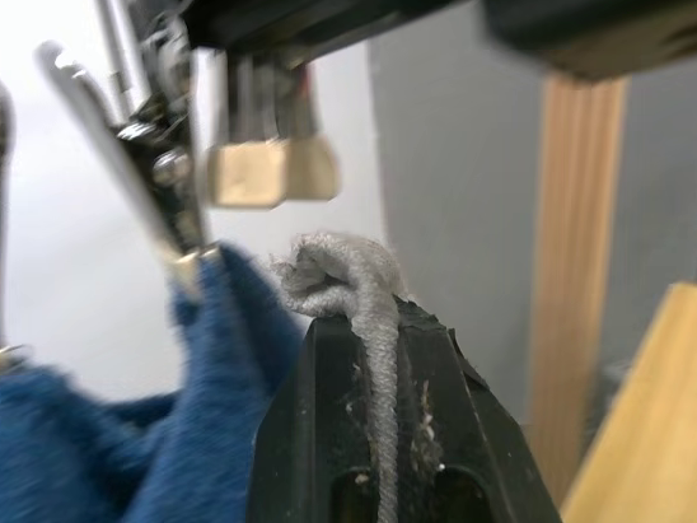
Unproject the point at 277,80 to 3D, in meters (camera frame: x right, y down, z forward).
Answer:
(-0.016, -0.040, 0.112)

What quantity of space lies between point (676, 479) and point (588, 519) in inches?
2.11

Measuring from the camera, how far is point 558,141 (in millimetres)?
321

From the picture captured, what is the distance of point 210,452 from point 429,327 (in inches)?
1.58

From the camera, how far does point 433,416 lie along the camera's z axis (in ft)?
0.209

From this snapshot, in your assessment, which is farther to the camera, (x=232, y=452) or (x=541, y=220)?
(x=541, y=220)

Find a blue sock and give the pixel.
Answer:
(71,463)

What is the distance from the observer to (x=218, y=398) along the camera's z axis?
87 millimetres

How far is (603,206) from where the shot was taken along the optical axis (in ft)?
1.070

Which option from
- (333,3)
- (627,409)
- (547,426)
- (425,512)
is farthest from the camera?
(547,426)

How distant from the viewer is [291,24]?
9.7cm

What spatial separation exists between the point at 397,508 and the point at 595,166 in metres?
0.306

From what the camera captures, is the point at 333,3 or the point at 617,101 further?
the point at 617,101

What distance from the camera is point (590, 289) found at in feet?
1.151

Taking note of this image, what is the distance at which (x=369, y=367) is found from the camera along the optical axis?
0.239ft

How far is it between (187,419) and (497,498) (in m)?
0.050

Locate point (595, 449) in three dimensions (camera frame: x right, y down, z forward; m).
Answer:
(0.130, 0.099, 0.267)

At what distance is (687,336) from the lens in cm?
34.7
